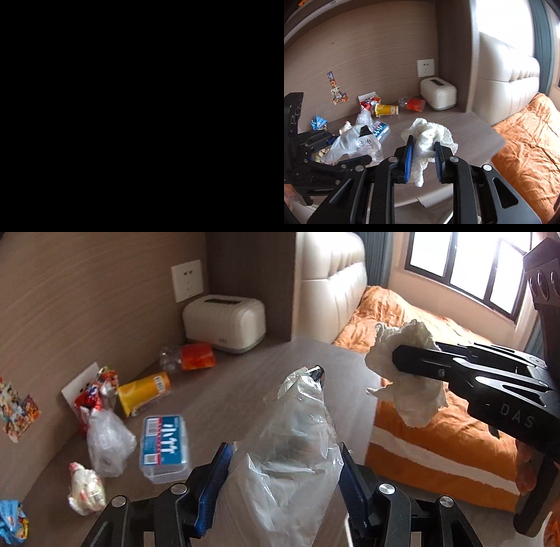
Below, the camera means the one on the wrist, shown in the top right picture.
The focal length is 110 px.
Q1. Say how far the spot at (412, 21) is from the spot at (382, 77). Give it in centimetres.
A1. 28.6 cm

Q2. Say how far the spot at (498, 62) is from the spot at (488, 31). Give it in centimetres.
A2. 24.3 cm

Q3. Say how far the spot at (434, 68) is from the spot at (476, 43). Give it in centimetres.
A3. 26.7 cm

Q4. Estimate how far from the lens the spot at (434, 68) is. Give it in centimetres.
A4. 51.3 cm

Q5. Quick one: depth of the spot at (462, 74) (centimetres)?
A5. 37.1 cm

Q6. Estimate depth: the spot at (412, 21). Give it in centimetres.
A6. 35.4 cm

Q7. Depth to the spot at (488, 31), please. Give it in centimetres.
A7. 45.1 cm

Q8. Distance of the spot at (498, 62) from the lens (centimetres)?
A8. 44.2 cm

